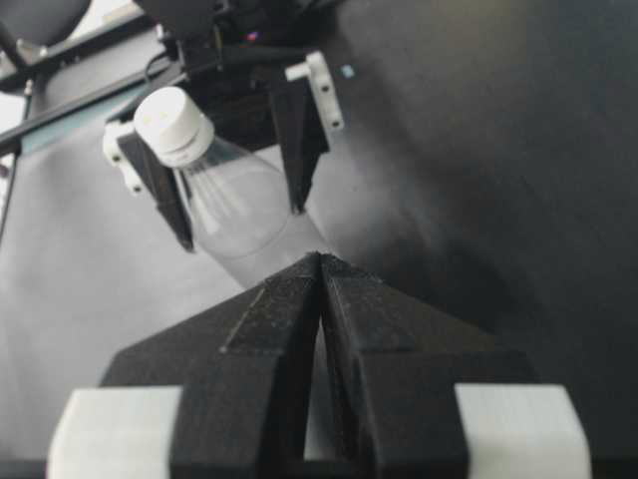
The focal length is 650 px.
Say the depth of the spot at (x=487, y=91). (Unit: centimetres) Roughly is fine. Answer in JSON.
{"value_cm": 55}
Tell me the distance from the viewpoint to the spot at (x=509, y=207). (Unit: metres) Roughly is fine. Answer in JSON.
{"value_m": 0.46}
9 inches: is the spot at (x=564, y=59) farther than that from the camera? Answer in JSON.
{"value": true}
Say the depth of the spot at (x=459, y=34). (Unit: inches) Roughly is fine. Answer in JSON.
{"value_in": 24}
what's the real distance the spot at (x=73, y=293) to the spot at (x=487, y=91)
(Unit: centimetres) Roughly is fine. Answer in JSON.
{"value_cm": 40}
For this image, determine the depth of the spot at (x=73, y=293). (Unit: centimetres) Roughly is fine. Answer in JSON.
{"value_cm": 57}
